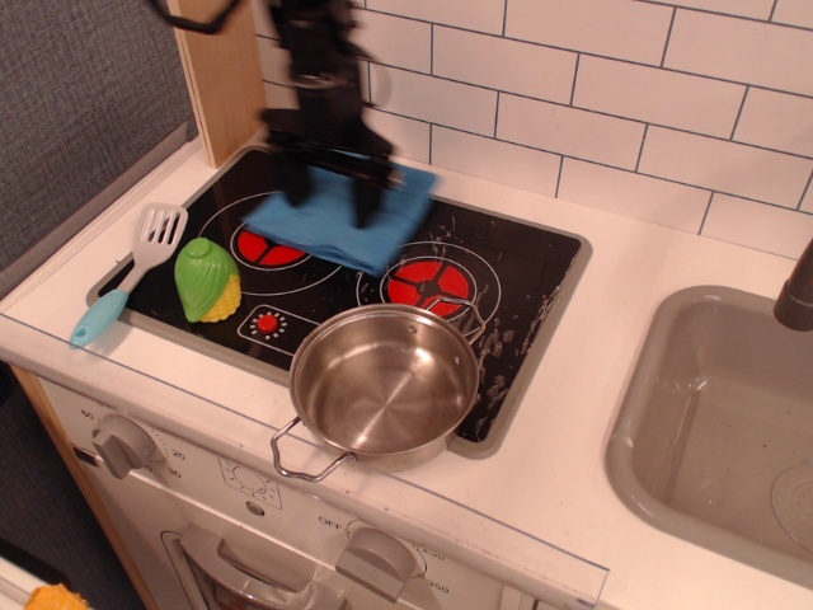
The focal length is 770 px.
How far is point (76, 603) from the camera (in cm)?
25.3
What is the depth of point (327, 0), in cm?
42.5
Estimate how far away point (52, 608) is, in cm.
25.2
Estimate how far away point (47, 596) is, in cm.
25.5
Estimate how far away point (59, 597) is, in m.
0.255
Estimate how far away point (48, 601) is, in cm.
25.3
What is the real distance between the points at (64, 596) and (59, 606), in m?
0.004
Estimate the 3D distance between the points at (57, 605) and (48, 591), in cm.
0.7
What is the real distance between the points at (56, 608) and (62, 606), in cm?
0.2
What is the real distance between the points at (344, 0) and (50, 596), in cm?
32.2
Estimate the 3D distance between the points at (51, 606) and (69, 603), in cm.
0.6
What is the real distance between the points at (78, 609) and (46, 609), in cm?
1.0
